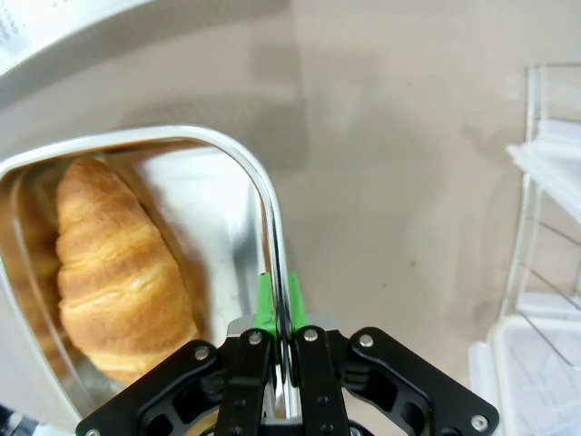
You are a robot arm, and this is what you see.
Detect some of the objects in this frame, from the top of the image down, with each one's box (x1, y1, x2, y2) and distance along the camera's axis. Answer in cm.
white wire rack: [488, 64, 581, 436], 24.6 cm
white plastic container: [507, 122, 581, 223], 19.0 cm

